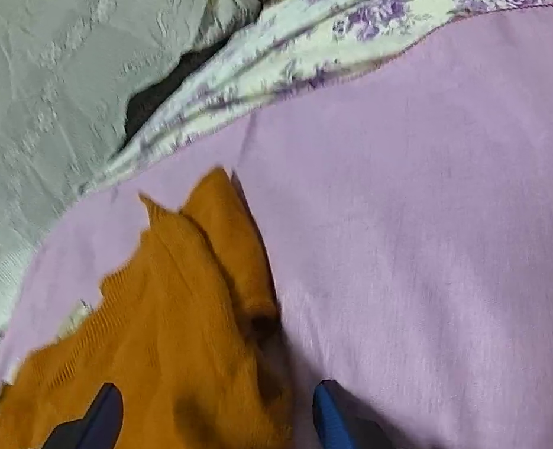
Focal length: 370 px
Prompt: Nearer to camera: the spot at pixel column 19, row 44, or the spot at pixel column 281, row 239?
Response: The spot at pixel column 281, row 239.

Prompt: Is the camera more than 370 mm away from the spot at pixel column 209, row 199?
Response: No.

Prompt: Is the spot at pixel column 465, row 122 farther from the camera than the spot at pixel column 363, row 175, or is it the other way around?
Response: The spot at pixel column 363, row 175.

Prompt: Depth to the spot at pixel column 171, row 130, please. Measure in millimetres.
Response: About 383 mm.

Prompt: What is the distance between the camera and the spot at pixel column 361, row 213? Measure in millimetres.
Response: About 143 mm.

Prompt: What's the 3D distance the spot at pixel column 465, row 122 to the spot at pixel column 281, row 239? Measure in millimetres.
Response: About 97 mm.

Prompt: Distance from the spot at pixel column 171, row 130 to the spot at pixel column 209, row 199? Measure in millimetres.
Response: About 216 mm.

